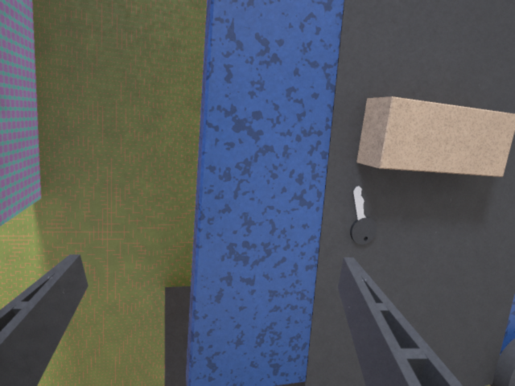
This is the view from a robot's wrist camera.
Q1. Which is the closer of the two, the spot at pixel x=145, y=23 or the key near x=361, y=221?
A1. The key near x=361, y=221.

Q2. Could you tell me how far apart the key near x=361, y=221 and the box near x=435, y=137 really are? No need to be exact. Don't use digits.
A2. Nine centimetres.

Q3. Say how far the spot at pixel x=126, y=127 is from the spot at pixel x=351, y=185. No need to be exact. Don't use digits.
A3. Seventy-five centimetres.

